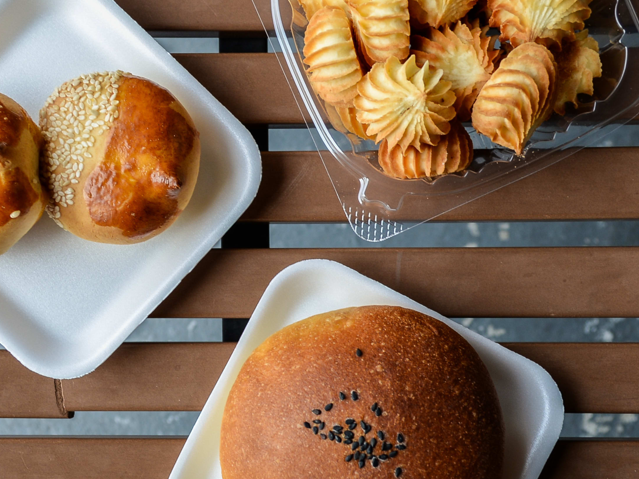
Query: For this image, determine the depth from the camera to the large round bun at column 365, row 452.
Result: The large round bun at column 365, row 452 sits about 0.478 metres away.
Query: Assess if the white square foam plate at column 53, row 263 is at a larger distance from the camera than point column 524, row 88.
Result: Yep
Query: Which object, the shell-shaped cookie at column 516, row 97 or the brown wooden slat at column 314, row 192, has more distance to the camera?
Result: The brown wooden slat, I'd say.
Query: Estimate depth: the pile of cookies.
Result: 0.474 metres.
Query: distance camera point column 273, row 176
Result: Maybe 0.544 metres.
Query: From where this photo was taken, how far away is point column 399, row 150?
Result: Approximately 0.482 metres.
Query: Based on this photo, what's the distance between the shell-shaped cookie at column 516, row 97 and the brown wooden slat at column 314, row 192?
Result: ~0.123 metres
